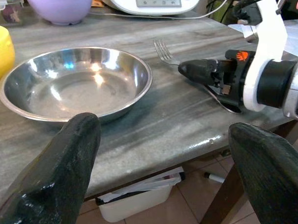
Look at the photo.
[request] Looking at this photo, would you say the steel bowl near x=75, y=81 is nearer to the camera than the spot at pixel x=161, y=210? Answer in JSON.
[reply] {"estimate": true}
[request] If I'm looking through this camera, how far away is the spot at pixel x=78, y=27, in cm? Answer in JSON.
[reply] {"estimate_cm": 44.9}
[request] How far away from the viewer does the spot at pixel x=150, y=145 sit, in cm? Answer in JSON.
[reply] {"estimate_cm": 20.0}
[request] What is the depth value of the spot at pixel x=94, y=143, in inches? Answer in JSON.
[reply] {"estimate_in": 3.6}
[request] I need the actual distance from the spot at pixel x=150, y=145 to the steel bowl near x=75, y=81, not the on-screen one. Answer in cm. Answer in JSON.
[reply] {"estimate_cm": 14.2}
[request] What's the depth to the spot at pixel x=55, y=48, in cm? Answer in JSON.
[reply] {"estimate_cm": 35.8}
